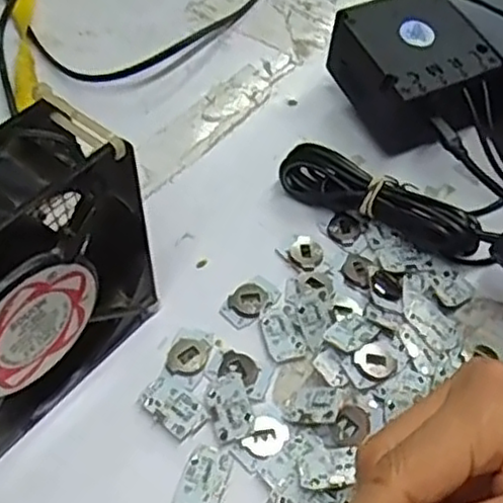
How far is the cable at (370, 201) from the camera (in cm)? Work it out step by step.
Edge pixels: (281, 162), (480, 242)
True span ≈ 11.6 cm
Apparent span = √((480 − 281)² + (242 − 162)²) = 214 px
Focal length ≈ 700 px
Depth = focal length × true span ÷ apparent span = 700 × 11.6 ÷ 214 = 37.9 cm
